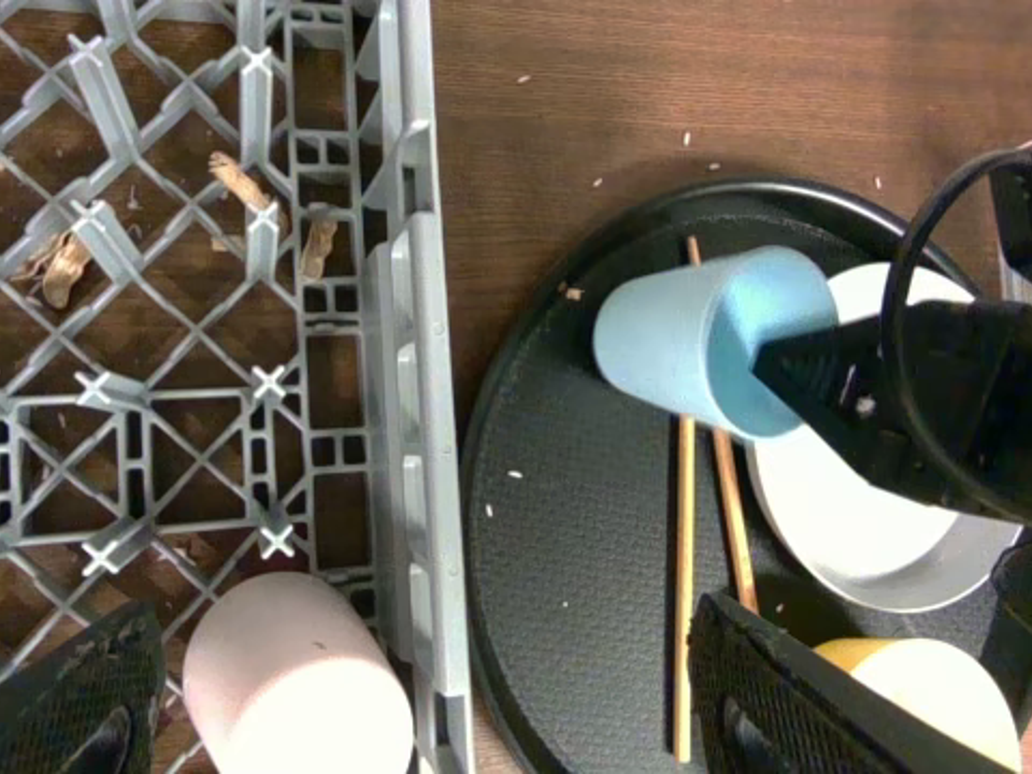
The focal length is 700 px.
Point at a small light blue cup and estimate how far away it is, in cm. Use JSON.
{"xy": [691, 319], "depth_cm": 27.4}
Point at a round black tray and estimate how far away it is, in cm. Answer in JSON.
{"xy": [566, 443], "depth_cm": 34.4}
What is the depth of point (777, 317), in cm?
28.5
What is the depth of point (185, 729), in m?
0.294
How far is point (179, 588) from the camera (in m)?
0.296
